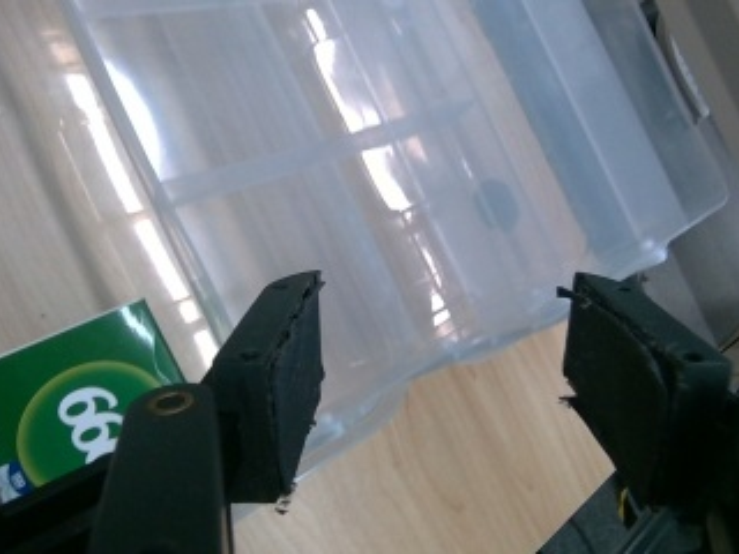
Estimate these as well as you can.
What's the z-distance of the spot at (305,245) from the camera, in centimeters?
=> 34 centimeters.
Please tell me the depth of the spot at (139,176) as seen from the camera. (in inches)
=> 12 inches.
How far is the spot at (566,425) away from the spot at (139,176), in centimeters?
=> 36 centimeters.
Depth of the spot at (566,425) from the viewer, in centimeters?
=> 40 centimeters.
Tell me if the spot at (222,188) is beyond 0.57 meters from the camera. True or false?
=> False.
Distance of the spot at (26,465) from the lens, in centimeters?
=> 19 centimeters.
